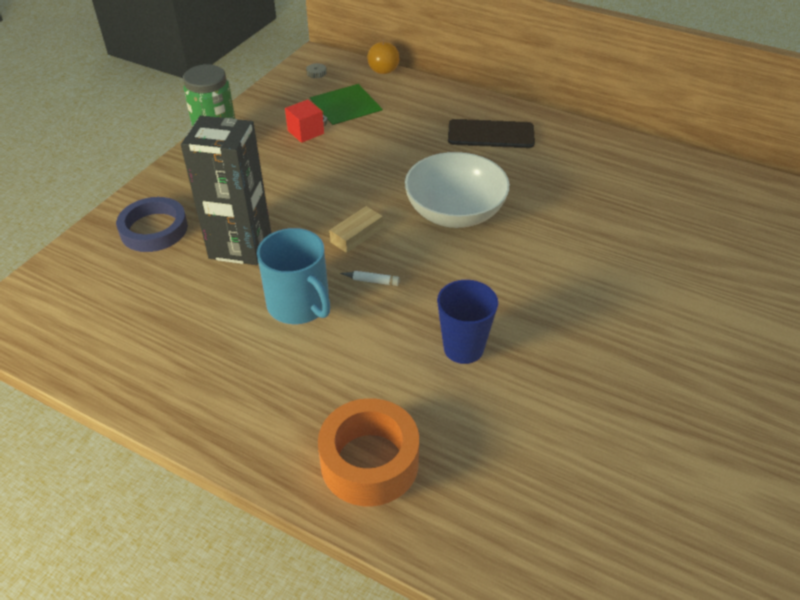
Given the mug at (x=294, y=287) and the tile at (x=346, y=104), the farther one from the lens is the tile.
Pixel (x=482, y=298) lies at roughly 99.8 cm from the camera.
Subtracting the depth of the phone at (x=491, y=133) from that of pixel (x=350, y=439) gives -43.1 cm.
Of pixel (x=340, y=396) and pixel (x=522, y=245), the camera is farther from pixel (x=522, y=245).
